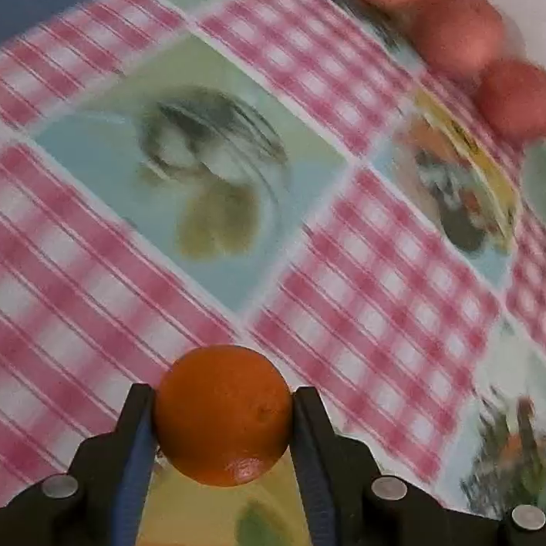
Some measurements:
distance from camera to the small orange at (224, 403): 4 in
